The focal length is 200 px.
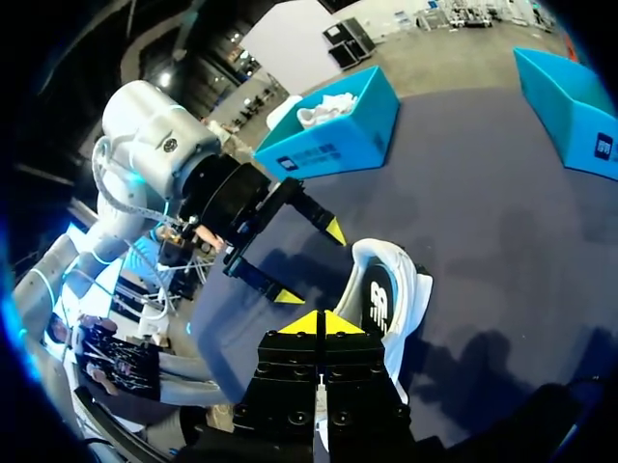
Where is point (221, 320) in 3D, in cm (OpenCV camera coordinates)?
(-29.3, 24.3, 50.4)

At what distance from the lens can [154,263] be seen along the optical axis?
6.848ft

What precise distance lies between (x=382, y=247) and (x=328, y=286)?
0.178m

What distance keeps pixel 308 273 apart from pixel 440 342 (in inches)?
10.62

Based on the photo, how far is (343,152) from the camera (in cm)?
41.6

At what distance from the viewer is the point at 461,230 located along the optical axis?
0.249 metres

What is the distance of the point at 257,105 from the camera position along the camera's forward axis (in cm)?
560.7

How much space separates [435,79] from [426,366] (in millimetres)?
3132

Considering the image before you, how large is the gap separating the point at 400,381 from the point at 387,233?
0.232m

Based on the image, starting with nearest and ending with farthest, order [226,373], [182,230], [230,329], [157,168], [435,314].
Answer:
[157,168] → [182,230] → [435,314] → [226,373] → [230,329]

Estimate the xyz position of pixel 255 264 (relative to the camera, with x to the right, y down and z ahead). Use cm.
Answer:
(-18.0, 7.4, 52.3)

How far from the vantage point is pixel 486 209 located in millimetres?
233

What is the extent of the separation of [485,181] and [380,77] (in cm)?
38.8

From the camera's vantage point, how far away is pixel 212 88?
475.5 cm

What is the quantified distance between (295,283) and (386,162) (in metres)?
0.322

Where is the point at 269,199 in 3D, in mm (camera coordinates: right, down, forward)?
(-56, -41, 211)

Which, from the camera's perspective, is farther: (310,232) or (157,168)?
(310,232)

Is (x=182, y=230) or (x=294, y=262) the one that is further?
(x=294, y=262)

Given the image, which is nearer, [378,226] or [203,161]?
[203,161]

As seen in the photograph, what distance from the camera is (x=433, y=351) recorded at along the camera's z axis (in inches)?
7.85

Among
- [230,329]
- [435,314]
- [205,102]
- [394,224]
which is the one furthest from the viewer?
[205,102]

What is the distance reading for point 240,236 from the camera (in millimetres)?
208

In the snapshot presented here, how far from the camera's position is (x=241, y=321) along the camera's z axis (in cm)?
44.7
